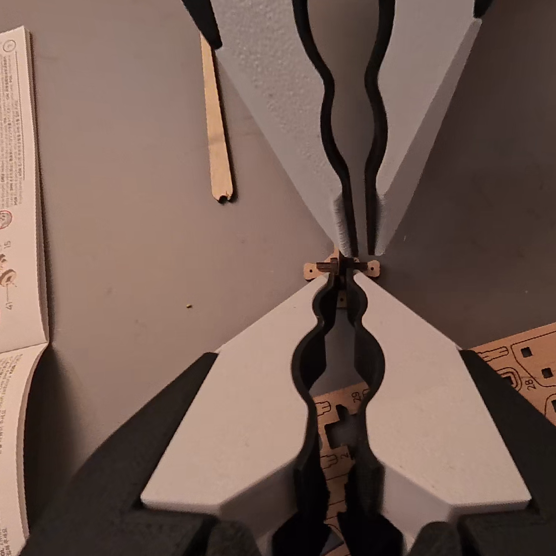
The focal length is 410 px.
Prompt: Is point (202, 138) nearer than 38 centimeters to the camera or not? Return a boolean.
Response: True

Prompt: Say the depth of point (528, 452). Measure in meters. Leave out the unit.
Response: 0.063

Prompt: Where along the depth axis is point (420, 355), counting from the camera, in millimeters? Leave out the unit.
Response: 89

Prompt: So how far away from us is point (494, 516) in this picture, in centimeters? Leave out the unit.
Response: 5.5

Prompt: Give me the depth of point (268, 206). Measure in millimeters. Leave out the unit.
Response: 172

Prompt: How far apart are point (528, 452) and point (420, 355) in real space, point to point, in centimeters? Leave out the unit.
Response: 3.1

